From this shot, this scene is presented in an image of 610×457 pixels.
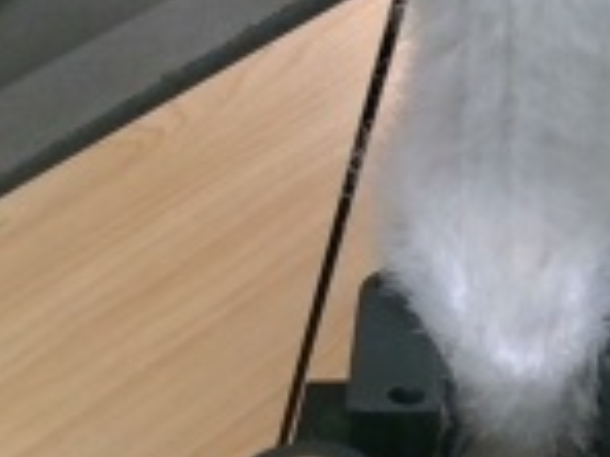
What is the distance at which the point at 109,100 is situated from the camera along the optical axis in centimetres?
147.2

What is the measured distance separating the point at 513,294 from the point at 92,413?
27.5 centimetres

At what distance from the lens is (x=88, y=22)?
64.73 inches

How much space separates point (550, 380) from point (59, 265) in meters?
0.333

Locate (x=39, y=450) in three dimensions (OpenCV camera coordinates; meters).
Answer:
(-0.094, 0.080, 0.327)

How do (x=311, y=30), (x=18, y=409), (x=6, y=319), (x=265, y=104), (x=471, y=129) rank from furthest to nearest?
(x=311, y=30) > (x=265, y=104) > (x=6, y=319) > (x=18, y=409) > (x=471, y=129)

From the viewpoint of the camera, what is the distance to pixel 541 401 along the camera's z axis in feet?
0.271

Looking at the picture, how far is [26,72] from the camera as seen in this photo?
157.6 centimetres

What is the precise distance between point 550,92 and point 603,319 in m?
0.023

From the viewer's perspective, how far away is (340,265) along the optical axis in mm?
355

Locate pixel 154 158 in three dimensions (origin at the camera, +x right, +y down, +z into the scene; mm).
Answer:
(-67, -32, 426)

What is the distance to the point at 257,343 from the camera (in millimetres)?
339

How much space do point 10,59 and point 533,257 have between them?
1.638m

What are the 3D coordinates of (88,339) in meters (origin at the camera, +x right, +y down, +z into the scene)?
(-0.083, 0.044, 0.358)

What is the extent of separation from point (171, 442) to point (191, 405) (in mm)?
16

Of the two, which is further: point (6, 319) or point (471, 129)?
point (6, 319)

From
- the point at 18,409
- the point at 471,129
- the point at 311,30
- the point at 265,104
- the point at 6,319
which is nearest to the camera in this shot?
the point at 471,129

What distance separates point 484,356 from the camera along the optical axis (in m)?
0.082

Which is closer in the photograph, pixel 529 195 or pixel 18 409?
pixel 529 195

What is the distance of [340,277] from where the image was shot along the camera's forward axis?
0.351m

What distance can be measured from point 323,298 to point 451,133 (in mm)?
265

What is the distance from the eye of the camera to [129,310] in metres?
0.364
